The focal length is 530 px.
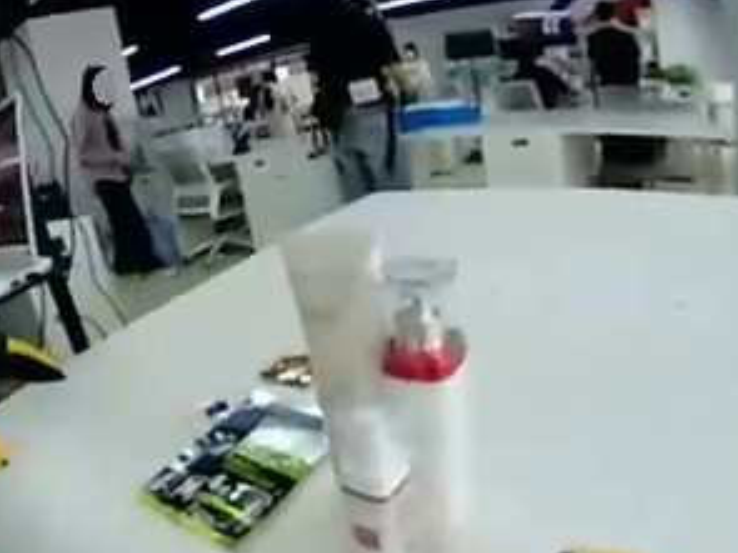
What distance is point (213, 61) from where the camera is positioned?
4.998 m

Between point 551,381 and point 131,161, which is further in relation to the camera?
point 131,161

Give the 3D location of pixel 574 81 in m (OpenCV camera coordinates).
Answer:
(1.747, -1.638, 3.943)

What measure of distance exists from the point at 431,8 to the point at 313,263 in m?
5.682

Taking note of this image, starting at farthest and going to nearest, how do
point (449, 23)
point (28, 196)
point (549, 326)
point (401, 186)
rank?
point (449, 23) → point (401, 186) → point (28, 196) → point (549, 326)

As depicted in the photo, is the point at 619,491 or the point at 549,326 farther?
the point at 549,326

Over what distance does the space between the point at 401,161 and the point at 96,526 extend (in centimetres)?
245.2

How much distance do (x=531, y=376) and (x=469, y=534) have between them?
7.35 inches

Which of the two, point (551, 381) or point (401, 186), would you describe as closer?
point (551, 381)

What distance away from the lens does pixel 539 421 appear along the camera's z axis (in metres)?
0.378

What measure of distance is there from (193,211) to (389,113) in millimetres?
1650

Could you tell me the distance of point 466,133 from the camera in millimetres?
2459

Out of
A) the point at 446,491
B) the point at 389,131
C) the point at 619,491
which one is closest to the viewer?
the point at 446,491

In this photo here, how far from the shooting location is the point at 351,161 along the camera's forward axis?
8.517ft

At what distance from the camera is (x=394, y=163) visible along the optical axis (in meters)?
2.555

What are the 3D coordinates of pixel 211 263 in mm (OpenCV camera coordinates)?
(-1070, -95, 3471)

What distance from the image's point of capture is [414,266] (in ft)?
0.822

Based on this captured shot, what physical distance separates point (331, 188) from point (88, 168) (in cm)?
165.3

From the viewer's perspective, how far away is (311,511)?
1.053 feet

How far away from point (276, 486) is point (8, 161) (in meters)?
0.592

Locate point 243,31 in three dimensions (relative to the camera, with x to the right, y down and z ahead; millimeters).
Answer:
(-1216, -2617, 4997)

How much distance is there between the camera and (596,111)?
2.940 m

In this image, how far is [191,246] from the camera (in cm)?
359.0
